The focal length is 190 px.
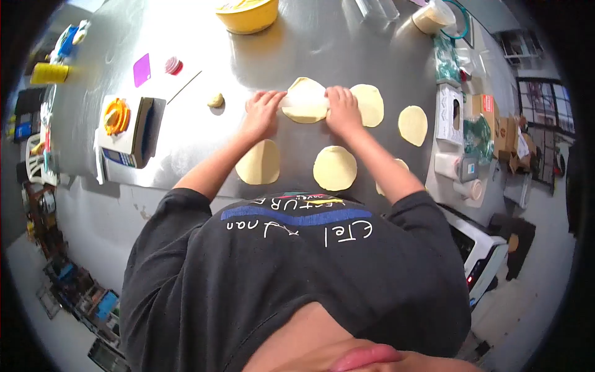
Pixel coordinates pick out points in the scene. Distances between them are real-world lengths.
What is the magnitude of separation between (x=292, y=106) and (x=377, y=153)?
0.778 feet

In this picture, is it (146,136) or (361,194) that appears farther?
(361,194)

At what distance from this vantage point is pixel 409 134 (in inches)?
18.65

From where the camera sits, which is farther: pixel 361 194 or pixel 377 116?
pixel 361 194

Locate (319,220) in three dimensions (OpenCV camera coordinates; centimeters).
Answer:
(3.4, 3.7, 22.4)

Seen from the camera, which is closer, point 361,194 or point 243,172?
point 243,172

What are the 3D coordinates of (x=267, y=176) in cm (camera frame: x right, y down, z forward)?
(-6.1, -3.3, 48.9)

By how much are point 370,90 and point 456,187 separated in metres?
0.581

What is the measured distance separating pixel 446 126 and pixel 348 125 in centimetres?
45.6

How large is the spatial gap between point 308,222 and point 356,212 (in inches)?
2.40

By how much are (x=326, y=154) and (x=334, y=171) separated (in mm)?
50

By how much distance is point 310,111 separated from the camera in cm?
44.8

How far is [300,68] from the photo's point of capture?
519 millimetres

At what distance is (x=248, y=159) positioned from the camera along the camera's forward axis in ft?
1.561

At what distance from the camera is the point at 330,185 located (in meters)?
0.502

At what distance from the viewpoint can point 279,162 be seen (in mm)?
486

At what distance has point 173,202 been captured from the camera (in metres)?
0.264

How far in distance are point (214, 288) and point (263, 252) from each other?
2.40 inches

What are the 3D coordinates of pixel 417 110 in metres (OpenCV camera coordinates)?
(0.384, -0.242, 0.451)

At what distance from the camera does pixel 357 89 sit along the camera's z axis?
43.2 cm

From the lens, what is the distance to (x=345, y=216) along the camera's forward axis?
220 mm
